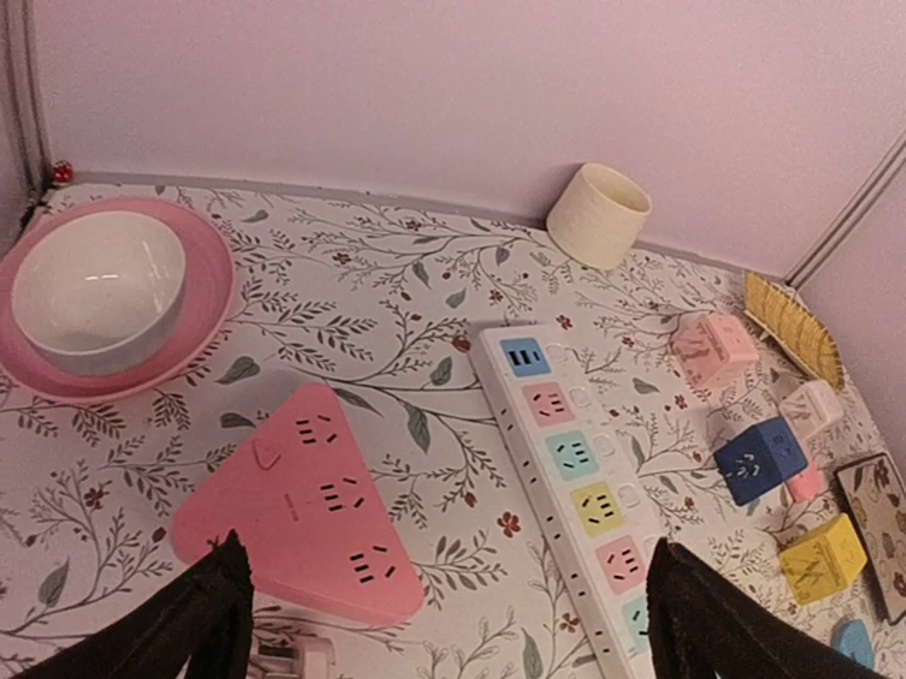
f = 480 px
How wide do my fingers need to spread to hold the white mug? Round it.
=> 9 centimetres
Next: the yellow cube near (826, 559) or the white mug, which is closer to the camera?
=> the yellow cube
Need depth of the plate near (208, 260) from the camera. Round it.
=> 33 centimetres
